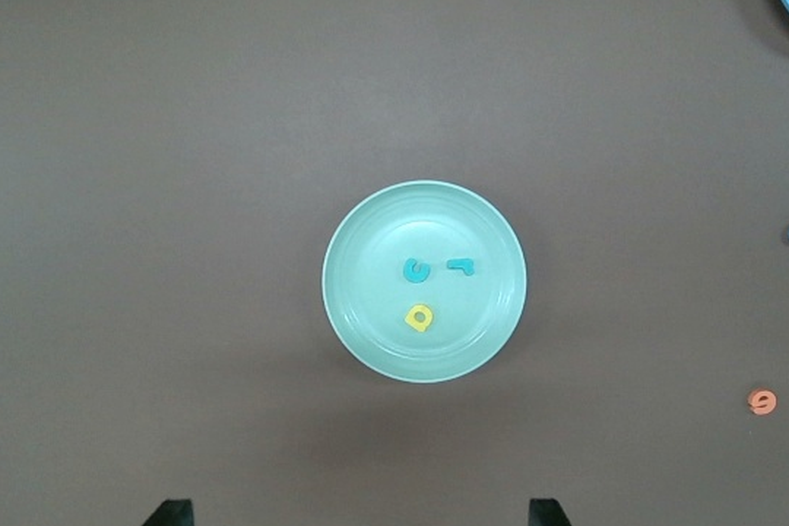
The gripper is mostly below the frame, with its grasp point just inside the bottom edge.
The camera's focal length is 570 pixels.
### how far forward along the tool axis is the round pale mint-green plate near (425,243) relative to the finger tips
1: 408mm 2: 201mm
1: 408mm

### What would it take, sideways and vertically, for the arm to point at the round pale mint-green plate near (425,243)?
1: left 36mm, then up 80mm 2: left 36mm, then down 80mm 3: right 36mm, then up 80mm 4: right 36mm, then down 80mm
3: right 36mm, then up 80mm

